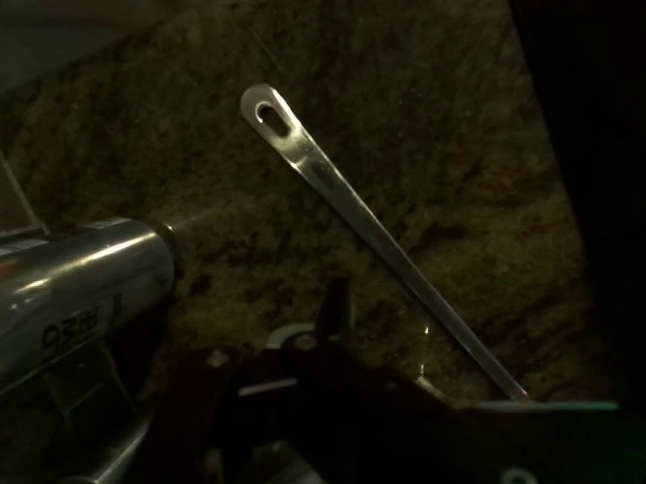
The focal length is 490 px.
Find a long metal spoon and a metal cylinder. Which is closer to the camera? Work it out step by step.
Long metal spoon: at (295, 145), depth ≈ 27.2 cm
Metal cylinder: at (47, 294), depth ≈ 19.6 cm
Comparison: 19.6 < 27.2
Answer: metal cylinder
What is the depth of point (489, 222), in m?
0.27
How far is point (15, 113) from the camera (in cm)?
28.0
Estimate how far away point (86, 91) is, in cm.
27.4
